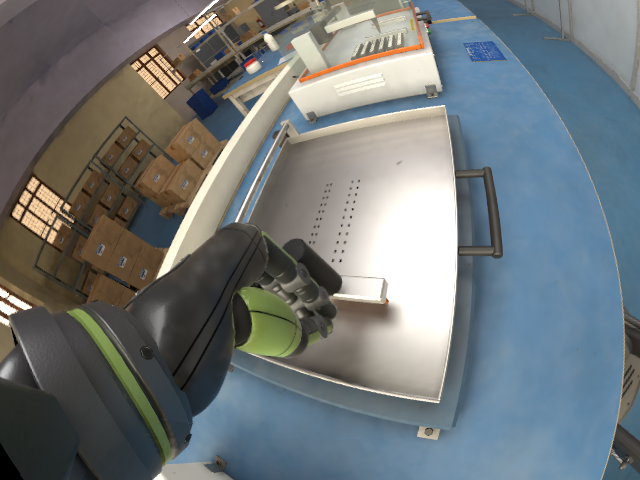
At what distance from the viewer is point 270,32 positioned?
331.2 cm

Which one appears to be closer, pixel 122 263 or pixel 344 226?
pixel 344 226

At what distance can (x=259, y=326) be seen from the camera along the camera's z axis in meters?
0.09

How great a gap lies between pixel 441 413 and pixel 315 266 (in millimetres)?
180

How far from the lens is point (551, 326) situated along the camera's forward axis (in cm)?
18.4

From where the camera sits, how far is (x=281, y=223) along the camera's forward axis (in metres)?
0.37

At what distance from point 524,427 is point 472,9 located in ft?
16.89

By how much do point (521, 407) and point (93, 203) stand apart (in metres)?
6.33

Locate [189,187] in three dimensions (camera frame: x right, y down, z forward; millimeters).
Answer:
(-1416, -570, 2476)

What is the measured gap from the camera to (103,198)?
3316 mm

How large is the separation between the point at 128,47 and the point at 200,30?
11.056ft

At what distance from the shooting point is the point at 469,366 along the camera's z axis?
21.6 centimetres

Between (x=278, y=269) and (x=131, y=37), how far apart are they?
7299 mm

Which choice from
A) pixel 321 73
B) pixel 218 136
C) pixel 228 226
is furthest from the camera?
pixel 218 136

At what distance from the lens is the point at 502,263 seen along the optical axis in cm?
24.9

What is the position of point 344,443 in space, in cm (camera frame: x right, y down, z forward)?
(2.9, 23.7, 23.0)

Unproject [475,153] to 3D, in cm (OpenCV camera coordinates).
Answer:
(24.9, -13.9, 33.9)

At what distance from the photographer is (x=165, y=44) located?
472.8cm

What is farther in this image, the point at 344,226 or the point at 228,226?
the point at 344,226

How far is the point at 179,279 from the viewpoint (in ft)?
0.26

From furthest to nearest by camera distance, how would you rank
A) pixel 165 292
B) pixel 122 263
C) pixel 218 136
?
pixel 218 136 → pixel 122 263 → pixel 165 292

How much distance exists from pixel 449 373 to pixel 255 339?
19.6 centimetres

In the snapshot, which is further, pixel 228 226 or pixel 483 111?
pixel 483 111
